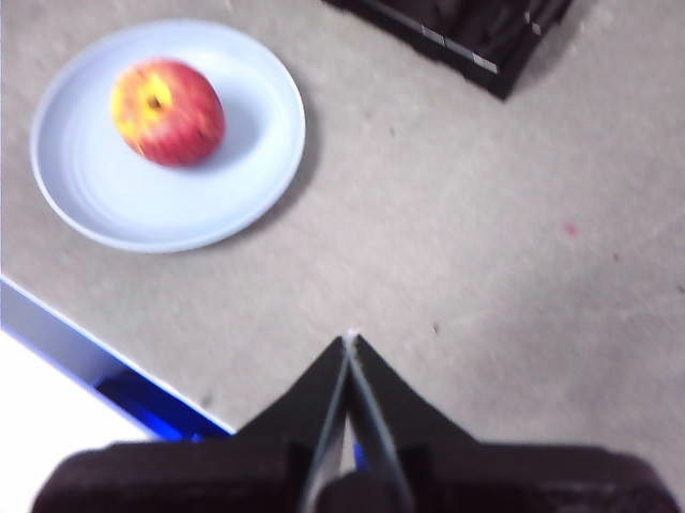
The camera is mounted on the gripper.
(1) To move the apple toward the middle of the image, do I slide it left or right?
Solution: right
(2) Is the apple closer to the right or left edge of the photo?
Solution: left
